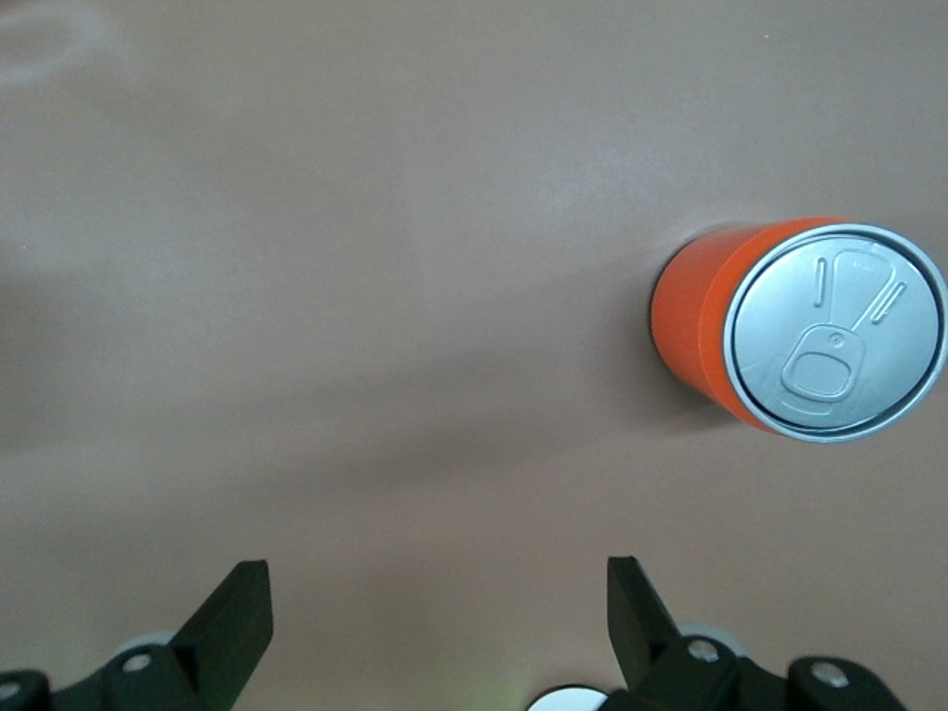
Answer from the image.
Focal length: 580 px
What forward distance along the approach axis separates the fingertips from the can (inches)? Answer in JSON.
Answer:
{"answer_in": 10.4}
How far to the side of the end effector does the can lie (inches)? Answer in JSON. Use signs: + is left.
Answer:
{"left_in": -10.1}
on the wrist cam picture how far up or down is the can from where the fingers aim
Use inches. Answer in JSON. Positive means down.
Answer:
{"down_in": -2.2}
